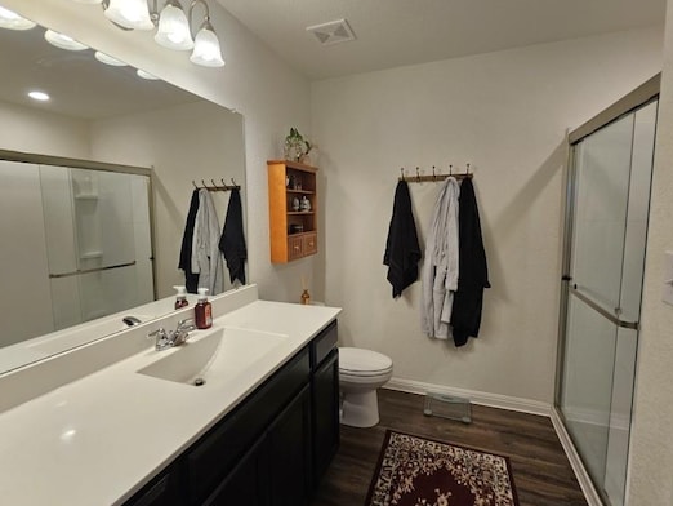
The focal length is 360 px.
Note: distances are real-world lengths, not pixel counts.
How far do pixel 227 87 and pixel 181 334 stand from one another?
1.34 meters

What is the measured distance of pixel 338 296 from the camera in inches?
121

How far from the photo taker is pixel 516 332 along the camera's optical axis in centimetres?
261

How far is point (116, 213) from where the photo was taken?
4.62ft

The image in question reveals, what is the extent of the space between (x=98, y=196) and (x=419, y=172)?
2.09m

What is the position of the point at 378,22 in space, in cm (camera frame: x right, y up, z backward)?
(24, 134, -207)

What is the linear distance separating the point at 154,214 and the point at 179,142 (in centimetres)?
37

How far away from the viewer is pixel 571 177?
7.69 feet

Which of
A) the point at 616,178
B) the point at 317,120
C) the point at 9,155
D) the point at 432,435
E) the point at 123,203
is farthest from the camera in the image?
the point at 317,120

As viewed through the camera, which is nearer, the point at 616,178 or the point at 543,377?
the point at 616,178

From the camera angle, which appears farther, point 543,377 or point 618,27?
point 543,377

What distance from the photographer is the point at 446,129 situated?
261cm

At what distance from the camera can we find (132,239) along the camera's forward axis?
4.85 ft

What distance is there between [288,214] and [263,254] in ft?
1.08

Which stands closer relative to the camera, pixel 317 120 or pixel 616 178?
pixel 616 178

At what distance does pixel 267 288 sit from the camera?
2.39m

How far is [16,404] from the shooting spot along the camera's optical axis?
1000mm

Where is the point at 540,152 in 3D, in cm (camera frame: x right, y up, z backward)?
(135, 67, -243)

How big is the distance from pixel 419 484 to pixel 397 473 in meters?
0.13

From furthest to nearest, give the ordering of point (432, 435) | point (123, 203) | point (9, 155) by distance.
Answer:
point (432, 435), point (123, 203), point (9, 155)

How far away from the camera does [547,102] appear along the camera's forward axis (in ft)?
7.86

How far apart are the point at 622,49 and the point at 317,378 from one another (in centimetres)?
264

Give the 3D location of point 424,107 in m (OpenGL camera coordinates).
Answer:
(0.64, 1.07, -2.65)
